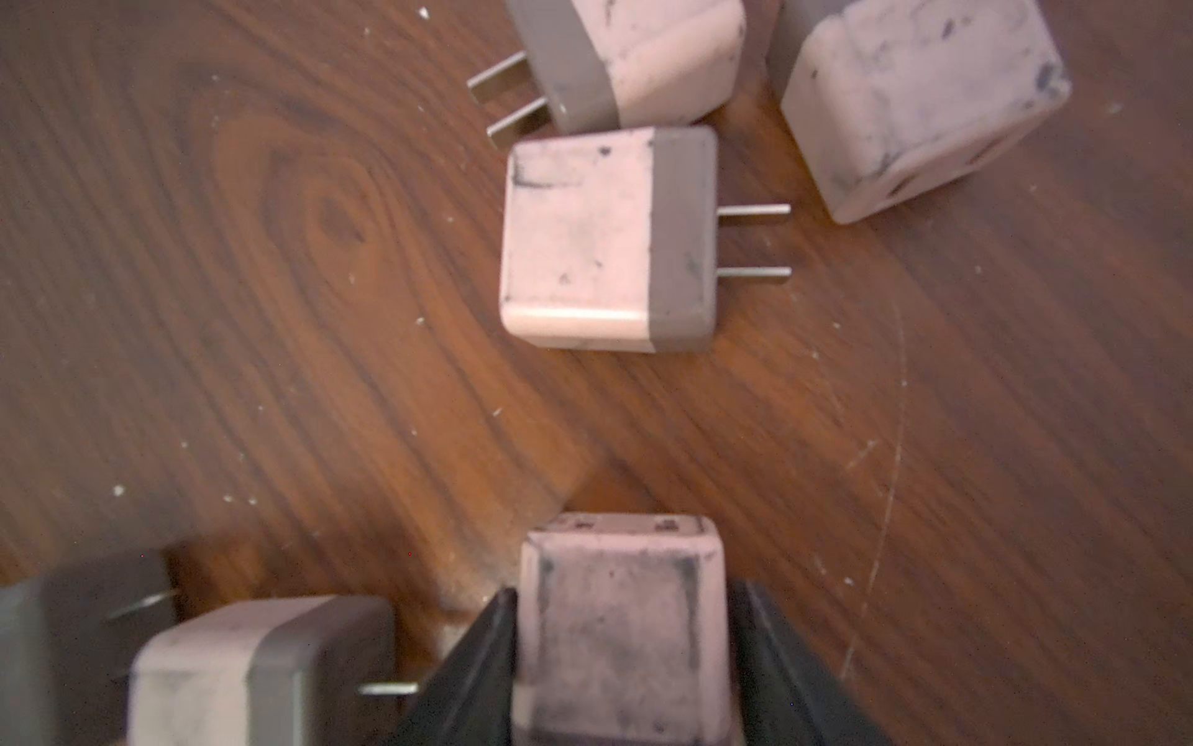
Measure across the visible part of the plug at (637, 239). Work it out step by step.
True size ≈ 4.5 cm
Opposite edges: (502, 238), (716, 240)
Size in the image = sqrt((716 - 502)^2 + (240 - 238)^2) = 214 px
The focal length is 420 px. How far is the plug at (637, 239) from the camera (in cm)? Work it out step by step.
Distance from the camera = focal length * true size / size in the image = 420 * 4.5 / 214 = 8.8 cm
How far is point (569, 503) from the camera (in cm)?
10.7
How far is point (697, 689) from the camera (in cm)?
6.8
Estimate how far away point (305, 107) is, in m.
0.132
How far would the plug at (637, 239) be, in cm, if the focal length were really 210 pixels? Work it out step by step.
Distance from the camera = focal length * true size / size in the image = 210 * 4.5 / 214 = 4.4 cm
